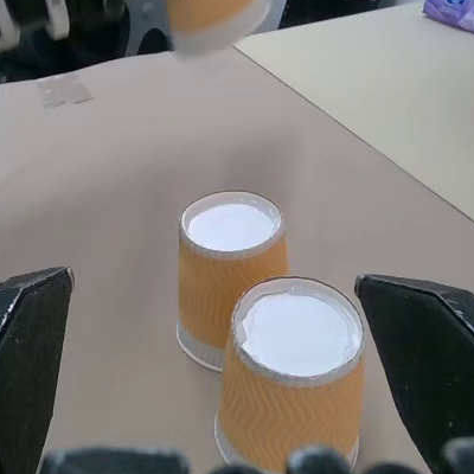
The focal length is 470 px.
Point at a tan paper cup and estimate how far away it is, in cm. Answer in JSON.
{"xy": [295, 367], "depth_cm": 16.5}
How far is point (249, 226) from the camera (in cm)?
23.6
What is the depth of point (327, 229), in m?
0.355
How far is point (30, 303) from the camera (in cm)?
7.6
